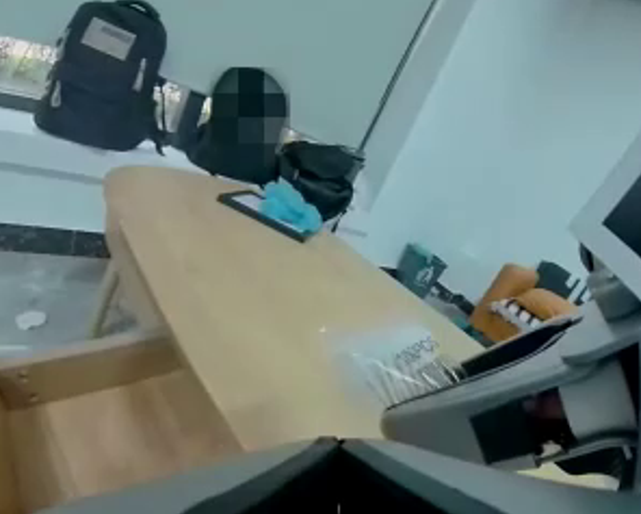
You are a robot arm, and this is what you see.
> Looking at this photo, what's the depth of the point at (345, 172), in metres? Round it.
1.42 metres
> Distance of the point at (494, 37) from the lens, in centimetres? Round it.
150 centimetres
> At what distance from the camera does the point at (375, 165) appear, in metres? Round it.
1.68 metres
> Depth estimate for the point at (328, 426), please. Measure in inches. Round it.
10 inches
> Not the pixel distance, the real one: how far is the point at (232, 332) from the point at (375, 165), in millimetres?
1529 millimetres
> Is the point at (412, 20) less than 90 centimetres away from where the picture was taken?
No
